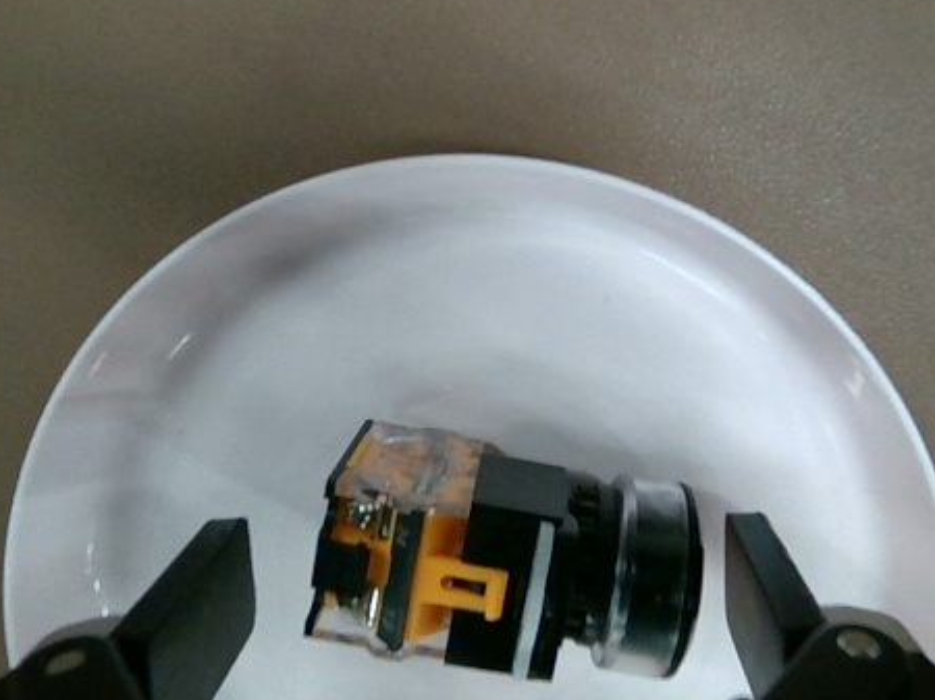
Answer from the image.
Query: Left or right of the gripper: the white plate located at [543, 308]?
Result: right
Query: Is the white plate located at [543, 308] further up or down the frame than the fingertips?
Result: up
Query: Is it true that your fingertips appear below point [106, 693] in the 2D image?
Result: no
